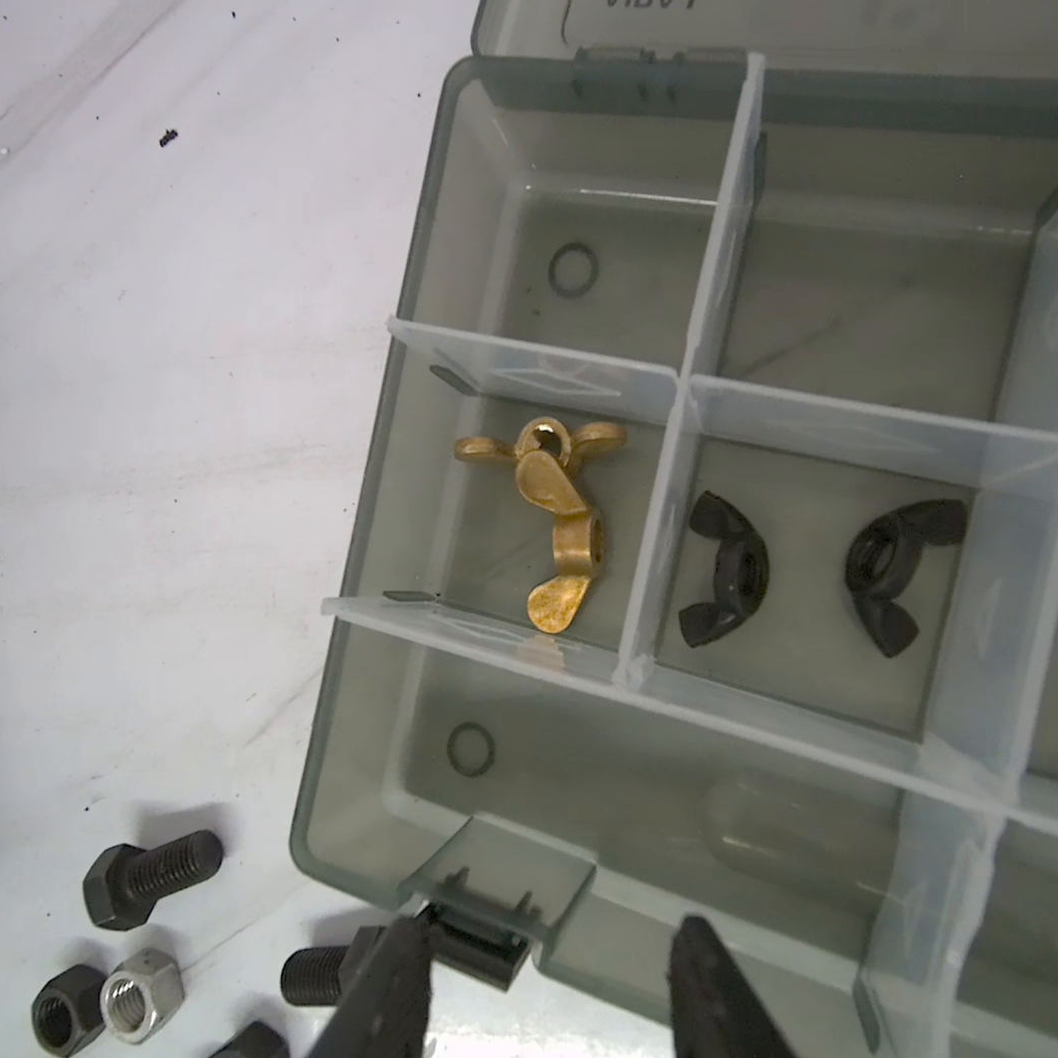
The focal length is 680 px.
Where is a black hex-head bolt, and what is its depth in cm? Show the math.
Pixel: (136, 876)
Edge pixels: (84, 894), (217, 870)
Size in pixels = √((217 − 84)² + (894 − 870)²) = 135 px
Real size ≈ 4.3 cm
Distance = focal length × real size ÷ size in pixels = 680 × 4.3 ÷ 135 = 21.7 cm
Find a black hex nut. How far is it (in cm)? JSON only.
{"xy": [68, 1023], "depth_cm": 24.6}
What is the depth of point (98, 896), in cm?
22.3
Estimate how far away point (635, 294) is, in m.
0.20
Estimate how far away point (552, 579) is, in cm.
20.4
